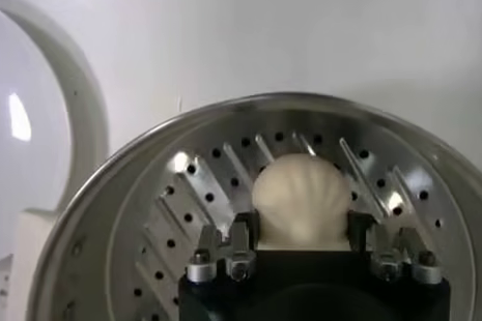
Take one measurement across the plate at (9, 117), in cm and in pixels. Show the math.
Actual size ~ 26.5 cm
Edge pixels: (11, 21), (11, 252)
Size in pixels = 252 - 21 = 231 px
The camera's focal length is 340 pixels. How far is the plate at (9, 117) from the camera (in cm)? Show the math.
Depth = focal length * actual size / size in pixels = 340 * 26.5 / 231 = 39.0 cm
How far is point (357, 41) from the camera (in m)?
0.381
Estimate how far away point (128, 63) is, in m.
0.386
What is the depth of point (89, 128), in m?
0.395
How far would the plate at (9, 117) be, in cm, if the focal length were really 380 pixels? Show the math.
Depth = focal length * actual size / size in pixels = 380 * 26.5 / 231 = 43.6 cm
